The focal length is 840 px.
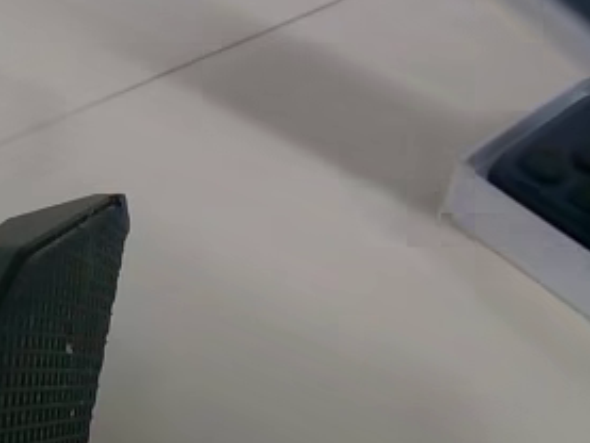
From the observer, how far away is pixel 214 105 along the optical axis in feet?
0.89

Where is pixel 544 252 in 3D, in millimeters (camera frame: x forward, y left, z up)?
(226, -69, -8)

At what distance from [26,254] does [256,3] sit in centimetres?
25.8

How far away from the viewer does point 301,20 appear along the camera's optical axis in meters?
0.31

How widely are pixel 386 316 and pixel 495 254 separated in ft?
0.14

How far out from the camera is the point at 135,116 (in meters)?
0.26

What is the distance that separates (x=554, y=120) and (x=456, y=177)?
44 mm

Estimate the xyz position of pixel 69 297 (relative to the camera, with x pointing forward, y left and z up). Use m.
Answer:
(0.083, 0.022, -0.007)

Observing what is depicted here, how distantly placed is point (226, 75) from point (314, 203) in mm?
67

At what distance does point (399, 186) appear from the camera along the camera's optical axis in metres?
0.25

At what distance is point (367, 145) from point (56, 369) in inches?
7.63

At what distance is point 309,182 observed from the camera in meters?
0.25

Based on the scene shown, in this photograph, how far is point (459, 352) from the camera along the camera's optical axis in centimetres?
21.1

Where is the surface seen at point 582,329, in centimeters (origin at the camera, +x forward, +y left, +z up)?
(22.1, -7.7, -2.9)

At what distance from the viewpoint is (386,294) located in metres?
0.22

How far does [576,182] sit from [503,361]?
2.41 inches

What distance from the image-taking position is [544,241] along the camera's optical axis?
225 mm

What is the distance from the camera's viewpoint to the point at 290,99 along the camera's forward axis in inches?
10.90
